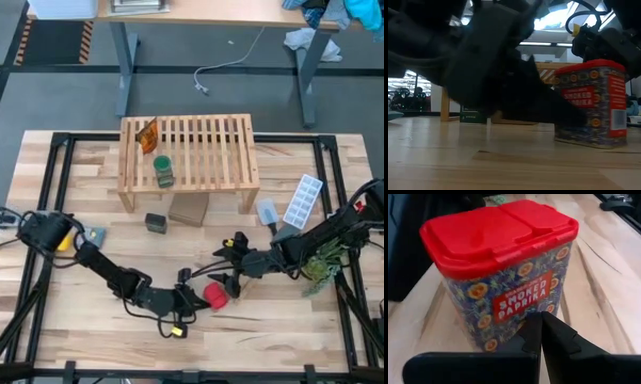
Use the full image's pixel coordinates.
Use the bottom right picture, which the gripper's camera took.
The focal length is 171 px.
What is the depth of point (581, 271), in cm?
19.7
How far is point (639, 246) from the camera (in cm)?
24.3
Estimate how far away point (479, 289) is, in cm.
7.0
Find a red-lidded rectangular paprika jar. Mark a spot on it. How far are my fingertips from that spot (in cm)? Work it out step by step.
Where the fingertips would meet: at (536, 321), depth ≈ 11.0 cm
Red-lidded rectangular paprika jar: at (503, 273), depth ≈ 7.1 cm
Ahead = object depth - fingertip depth = 7.1 - 11.0 = -3.9 cm
Right of the fingertips ≈ -1.7 cm
Down from the fingertips ≈ -2.6 cm
Total distance = sqrt(ahead^2 + right^2 + down^2) = sqrt((-3.9)^2 + (-1.7)^2 + (-2.6)^2) = 5.0 cm
